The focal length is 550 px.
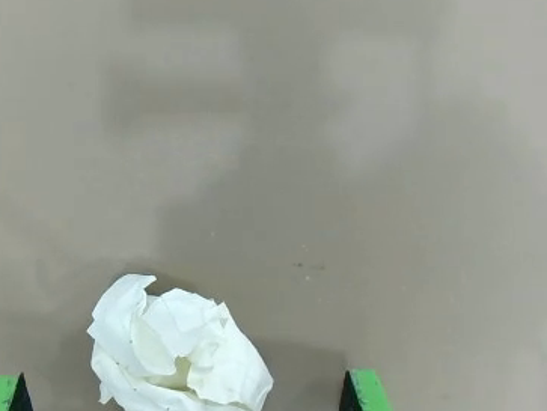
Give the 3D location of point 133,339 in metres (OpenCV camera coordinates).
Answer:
(-0.032, 0.031, 0.119)

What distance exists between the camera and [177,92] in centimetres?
13.2

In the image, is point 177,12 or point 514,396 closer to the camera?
point 177,12

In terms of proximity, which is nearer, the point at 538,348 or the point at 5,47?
the point at 5,47

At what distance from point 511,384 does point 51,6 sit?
0.17 meters

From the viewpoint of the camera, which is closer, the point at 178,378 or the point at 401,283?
the point at 178,378

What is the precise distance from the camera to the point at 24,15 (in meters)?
0.13

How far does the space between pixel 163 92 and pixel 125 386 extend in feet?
0.24

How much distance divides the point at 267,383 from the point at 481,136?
0.278 feet

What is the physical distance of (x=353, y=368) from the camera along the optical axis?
0.15 meters

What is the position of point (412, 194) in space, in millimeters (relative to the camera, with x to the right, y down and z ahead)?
(36, -3, 140)

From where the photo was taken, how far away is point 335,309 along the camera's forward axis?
0.477 feet

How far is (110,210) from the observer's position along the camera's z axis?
13.8cm

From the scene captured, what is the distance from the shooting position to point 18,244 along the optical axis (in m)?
0.14

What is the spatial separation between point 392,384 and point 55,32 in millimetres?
134

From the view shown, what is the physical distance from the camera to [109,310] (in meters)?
0.12

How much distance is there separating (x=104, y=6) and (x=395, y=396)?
0.440 feet

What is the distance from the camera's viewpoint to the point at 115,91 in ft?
0.43

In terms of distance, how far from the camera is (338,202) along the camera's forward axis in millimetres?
139

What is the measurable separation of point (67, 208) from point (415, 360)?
10.6 cm

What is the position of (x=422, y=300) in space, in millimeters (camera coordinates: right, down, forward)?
(41, 25, 146)
